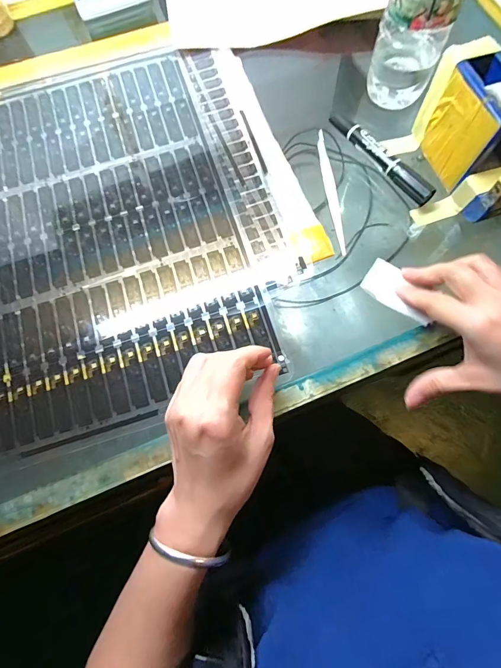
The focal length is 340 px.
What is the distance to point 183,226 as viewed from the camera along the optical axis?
34.1cm

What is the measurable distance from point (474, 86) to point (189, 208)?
0.880ft

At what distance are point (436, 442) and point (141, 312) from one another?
1.051 metres

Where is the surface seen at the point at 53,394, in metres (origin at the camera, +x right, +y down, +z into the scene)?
(-0.172, 0.053, 0.298)

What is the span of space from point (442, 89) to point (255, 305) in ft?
0.856

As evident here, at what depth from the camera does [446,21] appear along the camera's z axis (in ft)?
0.990

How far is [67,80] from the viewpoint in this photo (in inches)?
16.14

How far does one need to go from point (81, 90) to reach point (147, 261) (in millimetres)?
250

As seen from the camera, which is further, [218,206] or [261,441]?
[218,206]

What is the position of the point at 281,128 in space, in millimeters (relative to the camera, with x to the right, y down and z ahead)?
(55, -364, 602)

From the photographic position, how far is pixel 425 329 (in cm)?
30.6

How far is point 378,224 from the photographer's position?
1.754 ft

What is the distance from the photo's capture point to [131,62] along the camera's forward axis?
41.1cm

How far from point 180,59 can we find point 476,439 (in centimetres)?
115.6

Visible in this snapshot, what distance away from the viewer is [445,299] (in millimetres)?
271

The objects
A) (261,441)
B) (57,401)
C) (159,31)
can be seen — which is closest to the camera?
(261,441)

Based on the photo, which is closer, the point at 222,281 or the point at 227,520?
the point at 227,520

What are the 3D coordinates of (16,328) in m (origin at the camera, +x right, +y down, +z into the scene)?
(-0.217, -0.005, 0.316)

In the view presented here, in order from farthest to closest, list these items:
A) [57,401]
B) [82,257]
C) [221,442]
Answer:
[82,257] > [57,401] > [221,442]

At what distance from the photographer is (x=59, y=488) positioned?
11.07 inches

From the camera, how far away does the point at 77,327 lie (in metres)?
0.313

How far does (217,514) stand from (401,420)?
0.970 meters

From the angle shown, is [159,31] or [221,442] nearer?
[221,442]
